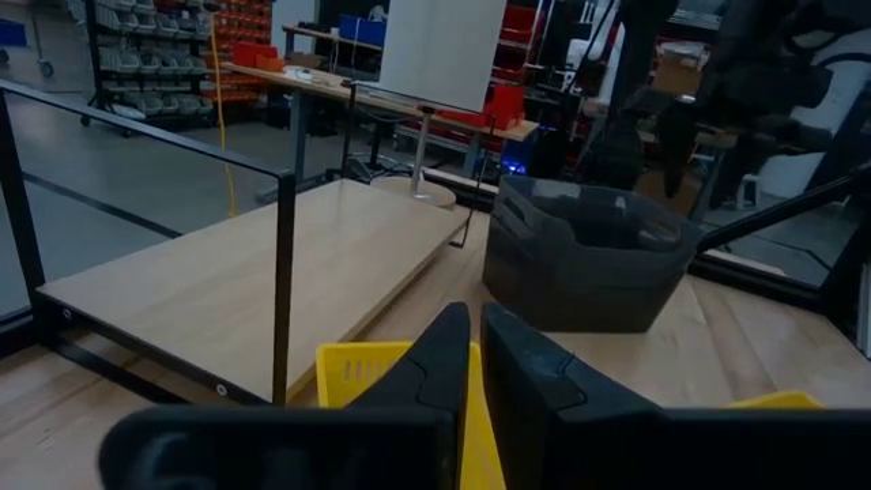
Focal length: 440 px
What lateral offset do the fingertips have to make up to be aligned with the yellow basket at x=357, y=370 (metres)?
Roughly 0.066 m to the left for the yellow basket at x=357, y=370.

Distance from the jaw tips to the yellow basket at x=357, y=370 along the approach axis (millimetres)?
It's 153 mm.

